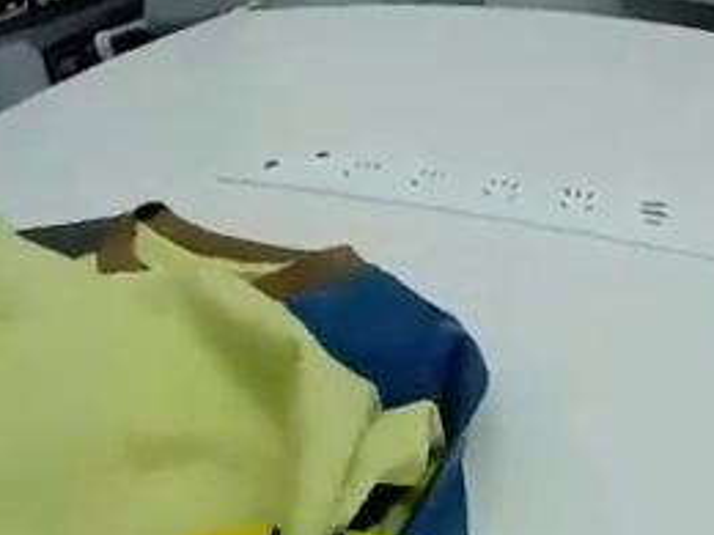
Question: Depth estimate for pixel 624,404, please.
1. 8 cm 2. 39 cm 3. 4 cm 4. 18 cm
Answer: 4. 18 cm

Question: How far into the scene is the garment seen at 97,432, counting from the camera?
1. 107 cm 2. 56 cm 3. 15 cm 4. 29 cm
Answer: 3. 15 cm

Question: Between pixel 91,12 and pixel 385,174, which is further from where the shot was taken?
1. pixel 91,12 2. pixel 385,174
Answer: 1. pixel 91,12

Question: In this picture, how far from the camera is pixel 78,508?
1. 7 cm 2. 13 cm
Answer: 2. 13 cm

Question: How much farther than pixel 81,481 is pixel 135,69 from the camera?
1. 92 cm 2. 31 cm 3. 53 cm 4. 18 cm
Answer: 3. 53 cm

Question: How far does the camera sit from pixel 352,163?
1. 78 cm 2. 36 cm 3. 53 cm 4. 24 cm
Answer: 2. 36 cm

